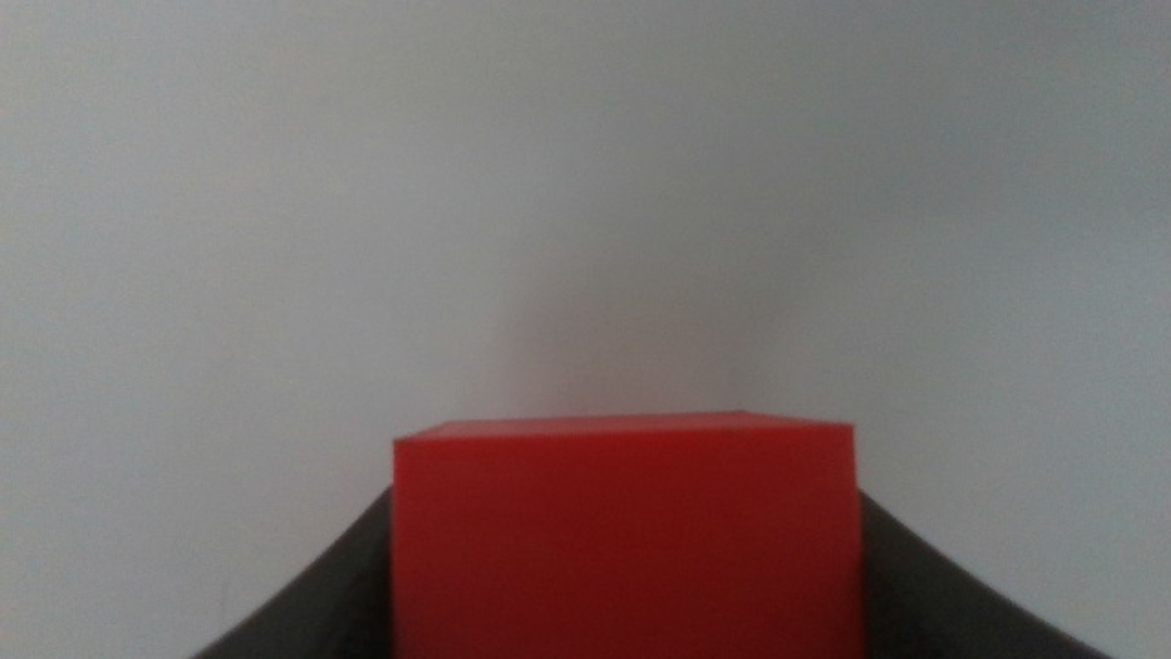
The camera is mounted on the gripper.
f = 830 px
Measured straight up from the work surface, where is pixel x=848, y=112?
0.0 cm.
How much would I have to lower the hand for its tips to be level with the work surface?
4.8 cm.
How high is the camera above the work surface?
16.4 cm.
